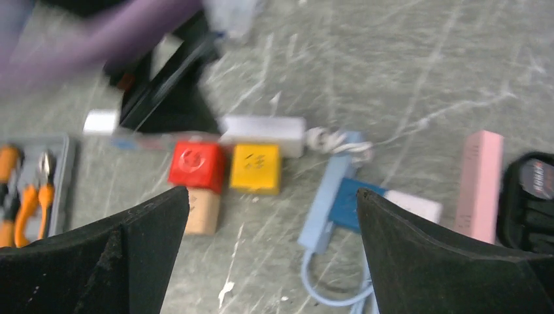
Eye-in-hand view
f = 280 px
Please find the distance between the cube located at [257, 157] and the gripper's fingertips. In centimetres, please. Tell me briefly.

22.8 centimeters.

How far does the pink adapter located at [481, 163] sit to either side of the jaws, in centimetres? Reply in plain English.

27.1 centimeters to the right to line up with the pink adapter.

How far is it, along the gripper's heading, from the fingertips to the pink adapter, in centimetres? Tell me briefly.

Close to 15.2 centimeters.

